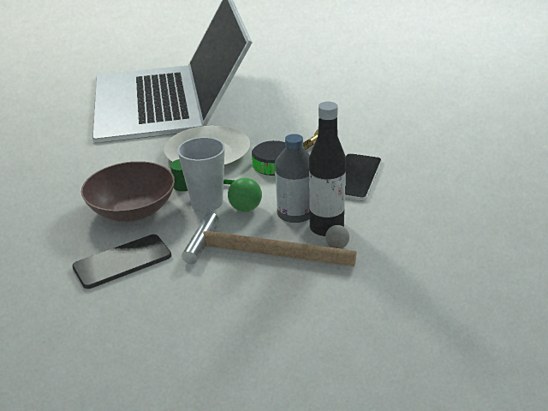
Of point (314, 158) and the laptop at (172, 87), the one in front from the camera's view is point (314, 158).
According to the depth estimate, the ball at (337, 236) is 1099mm from the camera.
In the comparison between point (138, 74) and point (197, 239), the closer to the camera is point (197, 239).
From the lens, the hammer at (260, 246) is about 1105mm away.
